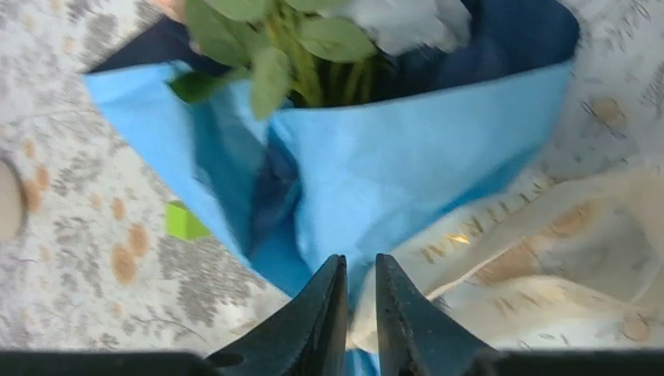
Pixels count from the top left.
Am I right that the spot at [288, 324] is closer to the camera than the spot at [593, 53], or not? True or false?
true
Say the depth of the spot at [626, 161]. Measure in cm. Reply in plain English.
Roughly 22.4 centimeters from the viewpoint.
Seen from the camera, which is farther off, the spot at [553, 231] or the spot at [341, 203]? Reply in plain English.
The spot at [553, 231] lies farther out.
